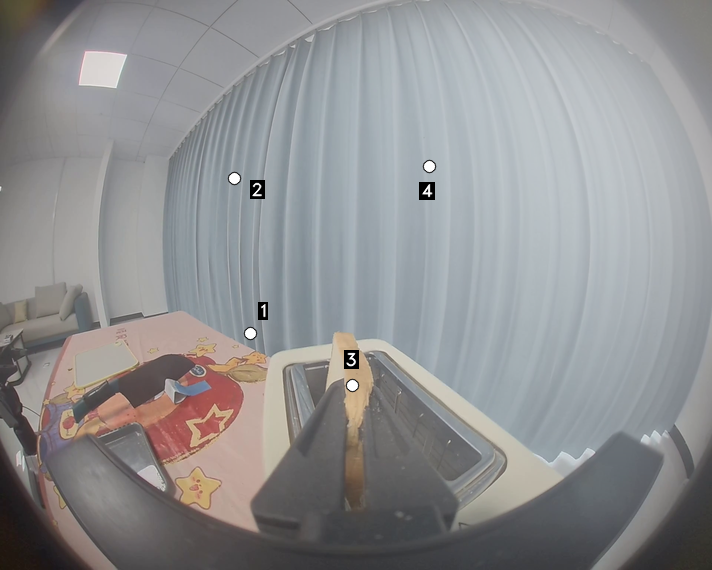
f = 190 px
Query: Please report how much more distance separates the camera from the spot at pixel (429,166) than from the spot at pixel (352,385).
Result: approximately 605 millimeters
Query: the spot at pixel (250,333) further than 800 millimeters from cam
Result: yep
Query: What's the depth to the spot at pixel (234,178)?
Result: approximately 1208 millimeters
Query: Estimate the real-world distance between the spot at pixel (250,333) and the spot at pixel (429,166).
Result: approximately 1493 millimeters
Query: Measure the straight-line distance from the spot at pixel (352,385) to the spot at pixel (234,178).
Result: approximately 1688 millimeters
